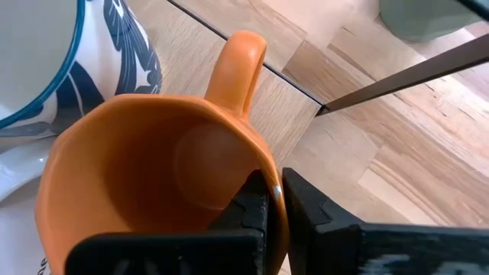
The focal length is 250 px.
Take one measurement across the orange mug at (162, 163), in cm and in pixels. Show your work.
Physical size ≈ 7.9 cm
Edge pixels: (42, 178), (268, 151)
Apparent size = sqrt((268 - 42)^2 + (178 - 151)^2) = 228 px
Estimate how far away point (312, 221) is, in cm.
6.3
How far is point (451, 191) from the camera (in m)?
0.236
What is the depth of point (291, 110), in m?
0.187
